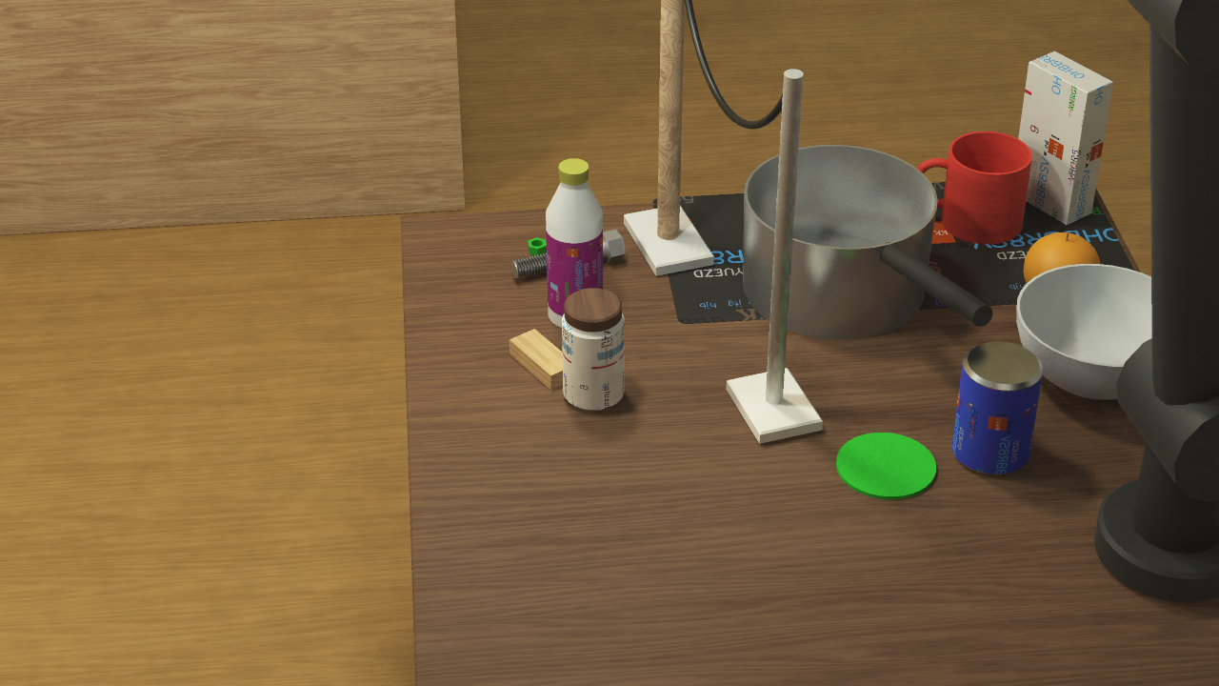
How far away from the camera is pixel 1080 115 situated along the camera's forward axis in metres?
2.237

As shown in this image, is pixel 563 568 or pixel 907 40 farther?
pixel 907 40

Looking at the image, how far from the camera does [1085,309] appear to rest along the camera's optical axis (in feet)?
7.016

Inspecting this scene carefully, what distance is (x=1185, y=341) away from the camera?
5.572 ft

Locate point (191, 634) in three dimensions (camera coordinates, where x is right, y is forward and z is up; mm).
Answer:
(-545, 2714, -380)

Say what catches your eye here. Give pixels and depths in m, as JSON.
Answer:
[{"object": "block", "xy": [538, 357], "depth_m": 2.095}, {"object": "nut", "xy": [537, 247], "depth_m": 2.267}]

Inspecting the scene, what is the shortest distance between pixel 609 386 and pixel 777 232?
0.242 metres

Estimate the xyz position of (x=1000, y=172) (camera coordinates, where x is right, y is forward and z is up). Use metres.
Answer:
(0.438, 2.328, 0.190)

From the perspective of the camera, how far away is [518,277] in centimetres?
222.2

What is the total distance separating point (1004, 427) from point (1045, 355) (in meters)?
0.121

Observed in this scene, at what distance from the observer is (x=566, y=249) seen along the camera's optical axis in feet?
6.903

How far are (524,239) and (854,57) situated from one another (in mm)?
1788

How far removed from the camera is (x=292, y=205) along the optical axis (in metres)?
3.474

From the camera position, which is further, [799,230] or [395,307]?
[395,307]

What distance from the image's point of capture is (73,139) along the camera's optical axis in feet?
11.022

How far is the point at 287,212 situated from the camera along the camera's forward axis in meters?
3.482

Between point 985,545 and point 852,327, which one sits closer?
point 985,545

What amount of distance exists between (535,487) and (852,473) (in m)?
0.301
